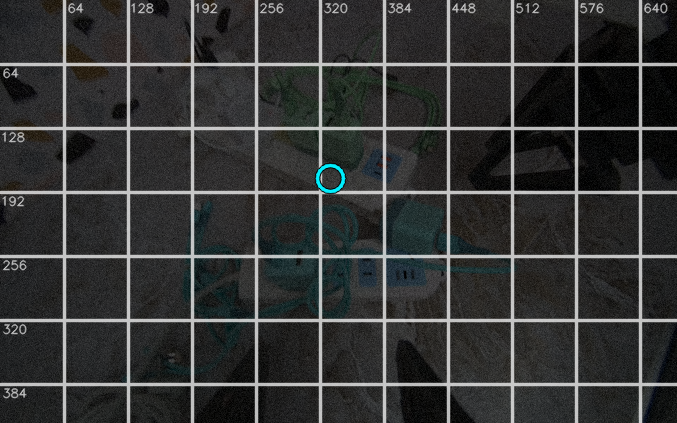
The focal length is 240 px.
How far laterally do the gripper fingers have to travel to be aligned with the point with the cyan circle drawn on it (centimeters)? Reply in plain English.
From here, 0.5 cm to the left.
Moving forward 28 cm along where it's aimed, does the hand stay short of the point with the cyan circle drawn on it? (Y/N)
N.
